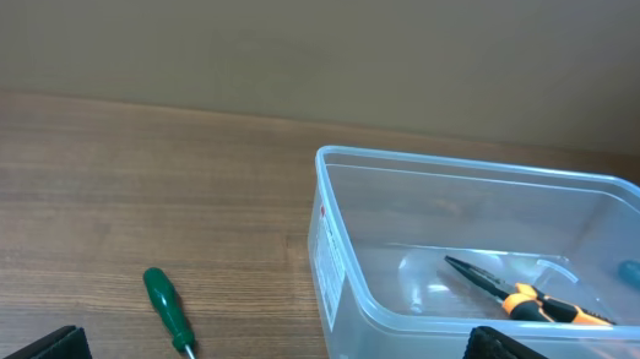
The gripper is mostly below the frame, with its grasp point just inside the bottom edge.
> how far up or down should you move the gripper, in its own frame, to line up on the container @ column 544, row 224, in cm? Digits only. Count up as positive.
-12.1
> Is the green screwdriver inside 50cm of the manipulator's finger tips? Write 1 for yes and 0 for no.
1
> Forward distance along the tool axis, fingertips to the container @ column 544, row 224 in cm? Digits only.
28.1
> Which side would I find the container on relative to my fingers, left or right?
right
